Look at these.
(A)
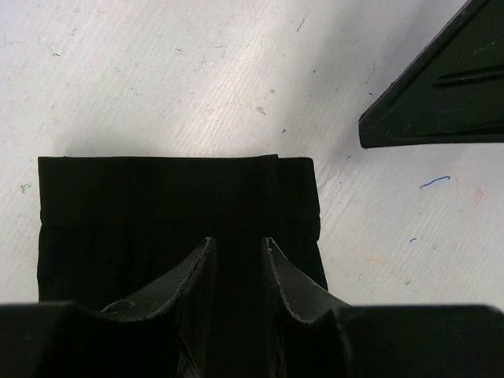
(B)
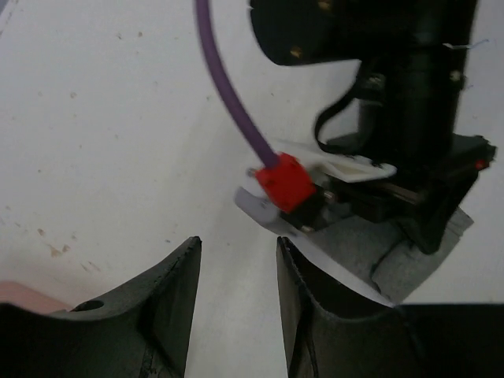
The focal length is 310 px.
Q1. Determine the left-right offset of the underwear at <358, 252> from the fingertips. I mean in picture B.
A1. 9.9 centimeters right

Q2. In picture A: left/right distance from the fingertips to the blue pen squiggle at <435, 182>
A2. 13.6 centimeters right

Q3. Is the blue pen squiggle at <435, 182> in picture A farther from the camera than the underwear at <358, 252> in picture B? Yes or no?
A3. no

